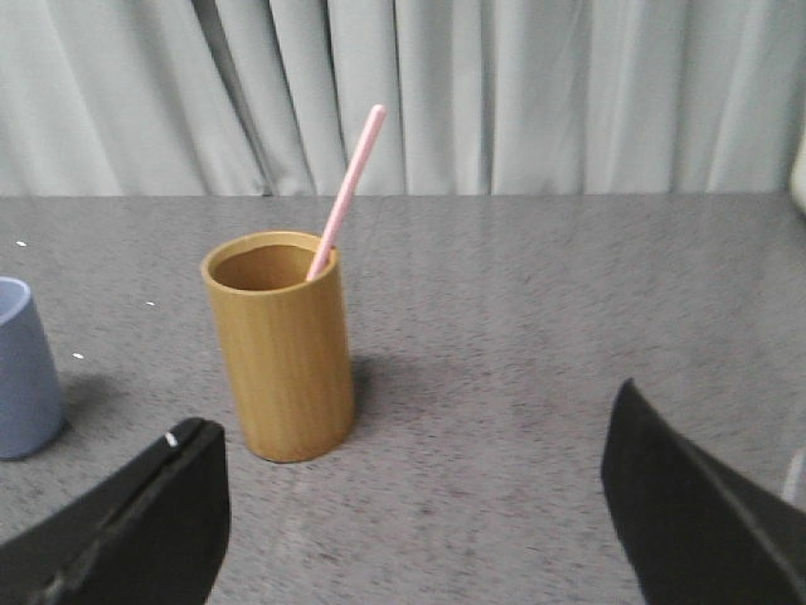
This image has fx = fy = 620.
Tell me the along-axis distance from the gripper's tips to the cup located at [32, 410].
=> approximately 25.7 cm
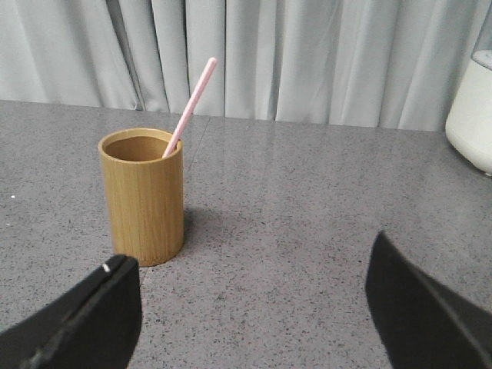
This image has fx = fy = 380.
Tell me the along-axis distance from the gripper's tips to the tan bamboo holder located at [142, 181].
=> approximately 24.1 cm
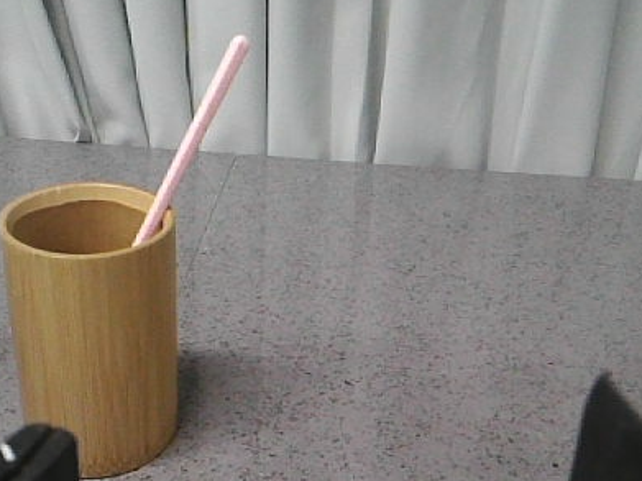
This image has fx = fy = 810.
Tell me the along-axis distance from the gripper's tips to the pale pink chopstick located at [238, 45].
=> approximately 28.9 cm
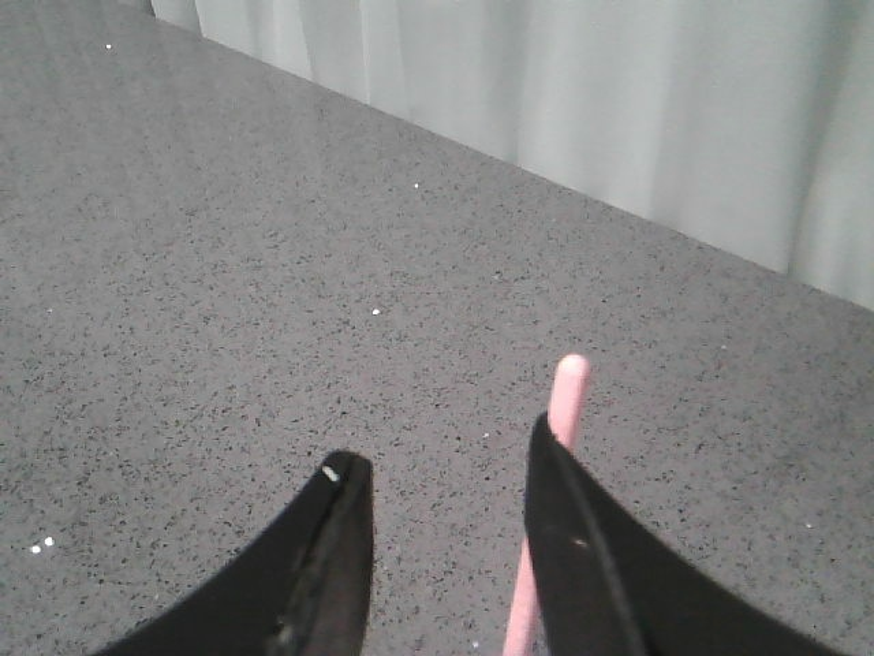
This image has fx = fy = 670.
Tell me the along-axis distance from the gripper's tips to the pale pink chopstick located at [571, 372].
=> approximately 6.3 cm
